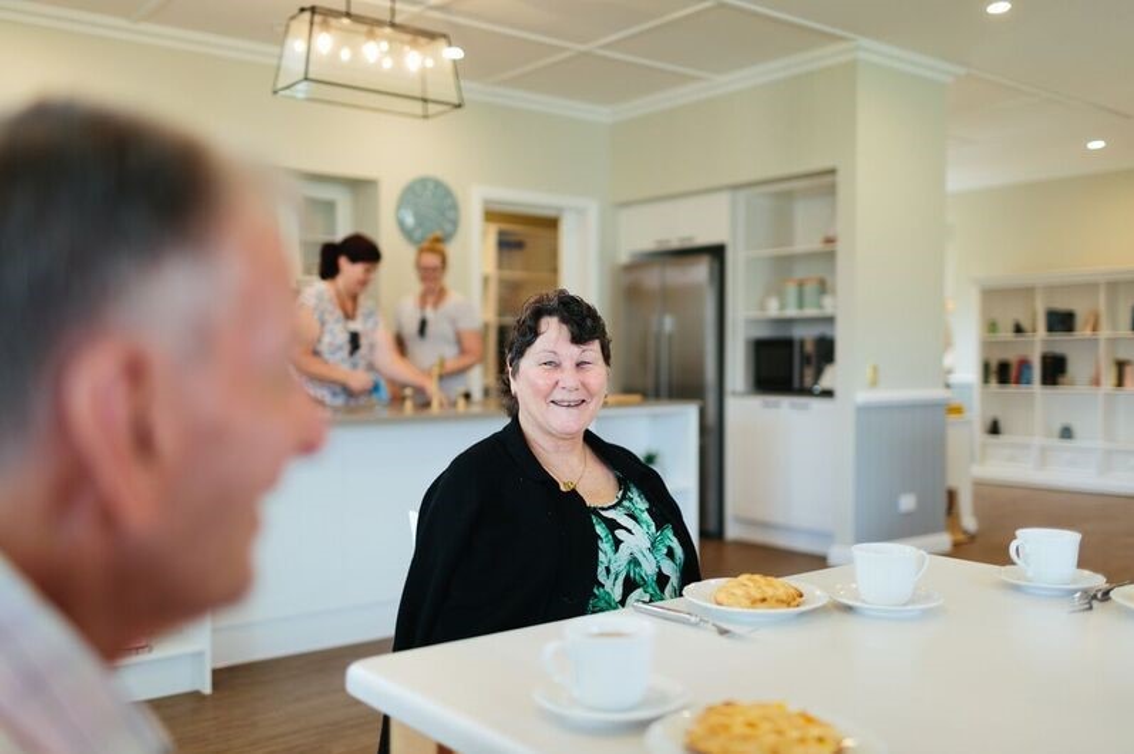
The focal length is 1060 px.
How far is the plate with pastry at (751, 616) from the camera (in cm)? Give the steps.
Edges: (682, 595), (830, 598)
Physical size ~ 21.8 cm
Size in the image = sqrt((830 - 682)**2 + (598 - 595)**2) = 148 px
Distance from the camera = focal length * physical size / size in the image = 1060 * 21.8 / 148 = 156.1 cm
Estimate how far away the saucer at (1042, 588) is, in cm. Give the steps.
Edges: (1000, 579), (1106, 582)
Physical size ~ 17.4 cm
Size in the image = sqrt((1106 - 1000)**2 + (582 - 579)**2) = 106 px
Distance from the camera = focal length * physical size / size in the image = 1060 * 17.4 / 106 = 174.0 cm
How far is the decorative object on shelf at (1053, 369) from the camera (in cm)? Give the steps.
Edges: (1053, 352), (1053, 385)
Physical size ~ 29.4 cm
Size in the image = 385 - 352 = 33 px
Distance from the camera = focal length * physical size / size in the image = 1060 * 29.4 / 33 = 944.4 cm
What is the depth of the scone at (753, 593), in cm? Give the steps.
Edges: (713, 593), (803, 593)
Physical size ~ 13.2 cm
Size in the image = 803 - 713 = 90 px
Distance from the camera = focal length * physical size / size in the image = 1060 * 13.2 / 90 = 155.5 cm
